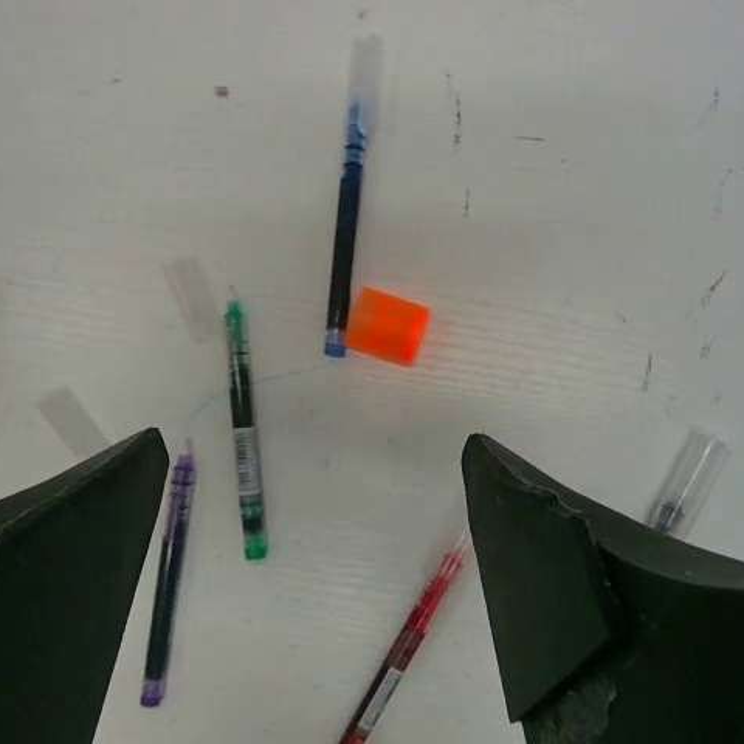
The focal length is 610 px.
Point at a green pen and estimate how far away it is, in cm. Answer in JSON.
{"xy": [242, 411], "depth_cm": 27.2}
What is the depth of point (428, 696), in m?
0.260
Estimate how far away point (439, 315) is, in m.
0.265
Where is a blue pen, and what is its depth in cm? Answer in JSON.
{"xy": [366, 50], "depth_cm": 27.5}
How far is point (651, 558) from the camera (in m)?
0.075
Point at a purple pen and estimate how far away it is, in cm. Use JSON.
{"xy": [185, 473], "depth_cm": 27.8}
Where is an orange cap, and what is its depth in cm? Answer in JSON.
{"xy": [388, 324], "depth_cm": 26.1}
